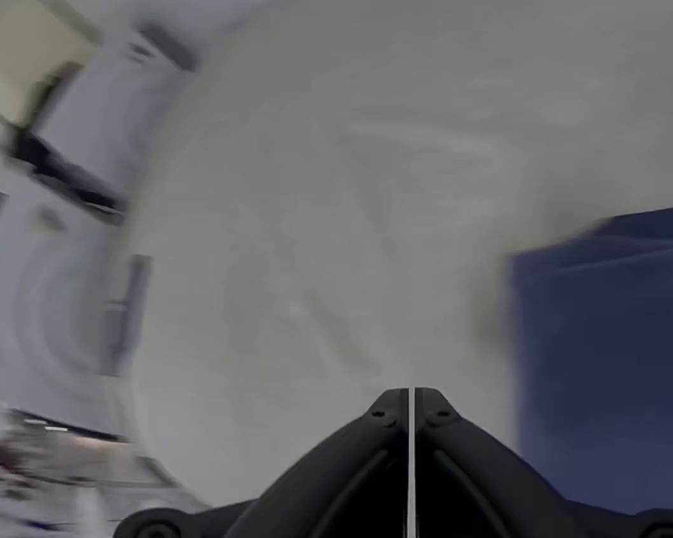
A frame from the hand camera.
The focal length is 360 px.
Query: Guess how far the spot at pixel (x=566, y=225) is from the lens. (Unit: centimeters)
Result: About 17.4 cm
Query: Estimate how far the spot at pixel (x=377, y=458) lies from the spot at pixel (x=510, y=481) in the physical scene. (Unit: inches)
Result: About 1.2 in
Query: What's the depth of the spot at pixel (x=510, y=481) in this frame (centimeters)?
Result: About 6.1 cm
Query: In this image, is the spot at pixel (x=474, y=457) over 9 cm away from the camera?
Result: No
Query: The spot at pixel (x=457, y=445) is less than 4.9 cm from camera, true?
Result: No
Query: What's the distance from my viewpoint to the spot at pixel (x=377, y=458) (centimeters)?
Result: About 7.9 cm
